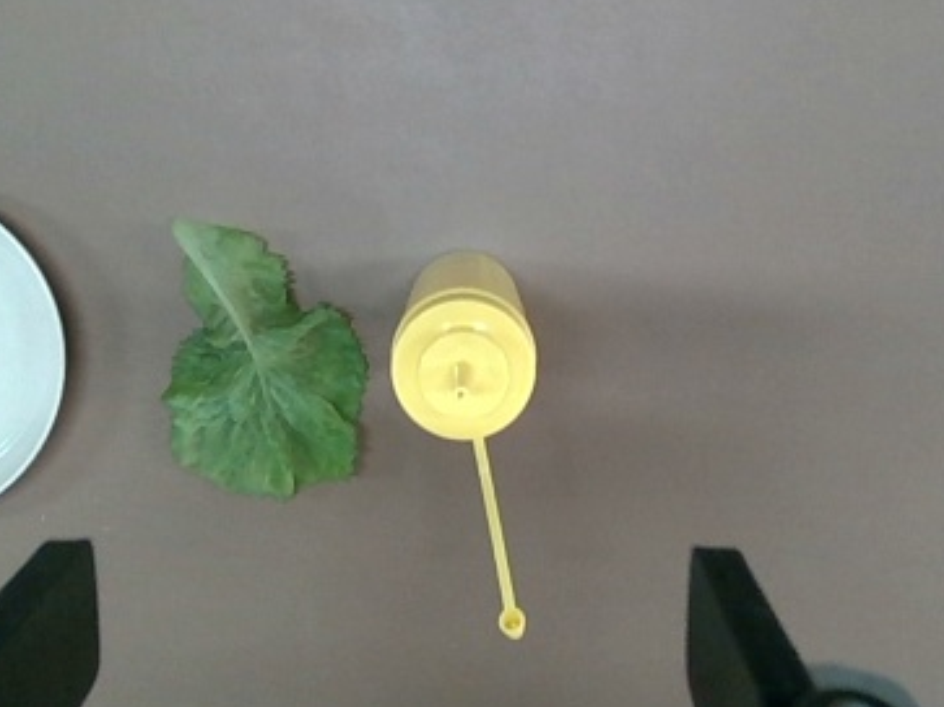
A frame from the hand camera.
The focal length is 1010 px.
> To separate the lettuce leaf from the yellow squeeze bottle at pixel column 466, row 357 by inserting the gripper between them, on which side of the yellow squeeze bottle at pixel column 466, row 357 does it enter in the image, left or right? Return JSON.
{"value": "left"}
> Splitting the picture with one vertical line so the yellow squeeze bottle at pixel column 466, row 357 and the lettuce leaf land on different sides, which side gets the yellow squeeze bottle at pixel column 466, row 357: right or left? Return JSON.
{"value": "right"}
